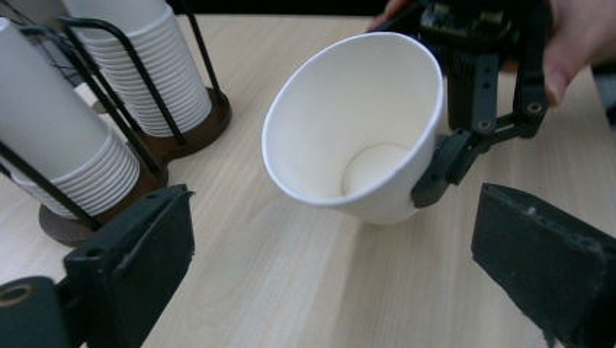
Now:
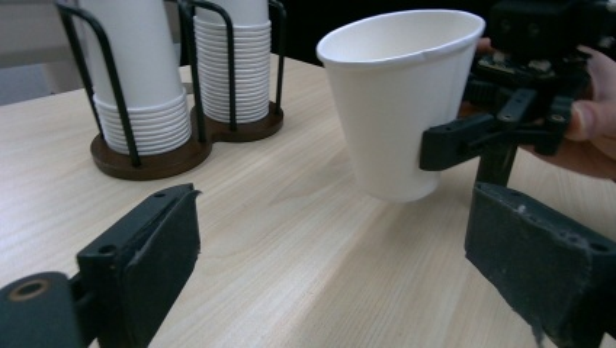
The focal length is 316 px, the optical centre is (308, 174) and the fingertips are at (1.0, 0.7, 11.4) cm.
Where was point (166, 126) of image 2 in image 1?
[108, 177]
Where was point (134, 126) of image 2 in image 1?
[71, 194]
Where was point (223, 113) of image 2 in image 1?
[162, 129]
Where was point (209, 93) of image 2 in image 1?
[139, 113]
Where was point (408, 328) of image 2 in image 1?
[417, 312]
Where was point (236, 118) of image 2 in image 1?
[179, 128]
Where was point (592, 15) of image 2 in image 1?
out of view
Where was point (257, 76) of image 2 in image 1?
[182, 77]
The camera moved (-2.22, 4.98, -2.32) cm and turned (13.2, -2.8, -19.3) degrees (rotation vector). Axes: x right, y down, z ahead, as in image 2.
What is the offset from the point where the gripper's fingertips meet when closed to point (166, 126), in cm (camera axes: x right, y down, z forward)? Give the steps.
In image 1: (108, 177)
Lens distortion: small
Without the rotation = (108, 177) rotated by (-13.2, 2.8, 19.3) degrees = (126, 185)
Shift in y = 185 - 126 = 59 px
Pixels from centre = 185 - 174 = 11 px
Depth = (focal length * move down - pixels from centre * move ahead) / shift = (316 * 4.98 - 11 * (-2.32)) / 59 = (1573.68 - (-25.52)) / 59 = 1599.2 / 59 = 27.1 cm
Right of the camera = (x - centre x) * depth / focal length = (166 - 308) * 27.1 / 316 = -12.2 cm
Down from the camera = (y - centre y) * depth / focal length = (126 - 174) * 27.1 / 316 = -4.1 cm
Offset = (right, down, depth) - fingertips = (-12.2, -4.1, 27.1) - (1.0, 0.7, 11.4) = (-13.2, -4.8, 15.7) cm
Would closing now pinch that exact spot? no
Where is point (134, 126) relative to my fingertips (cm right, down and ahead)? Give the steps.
In image 1: (71, 194)
Lens distortion: small
Without the rotation = (71, 194) rotated by (-13.2, 2.8, 19.3) degrees = (86, 189)
Shift in y = 189 - 126 = 63 px
Pixels from centre = 189 - 174 = 15 px
Depth = (focal length * move down - pixels from centre * move ahead) / shift = (316 * 4.98 - 15 * (-2.32)) / 63 = (1573.68 - (-34.8)) / 63 = 1608.48 / 63 = 25.5 cm
Right of the camera = (x - centre x) * depth / focal length = (134 - 308) * 25.5 / 316 = -14.0 cm
Down from the camera = (y - centre y) * depth / focal length = (126 - 174) * 25.5 / 316 = -3.9 cm
Offset = (right, down, depth) - fingertips = (-14.0, -3.9, 25.5) - (1.0, 0.7, 11.4) = (-15.0, -4.6, 14.1) cm
Would closing now pinch that exact spot? no
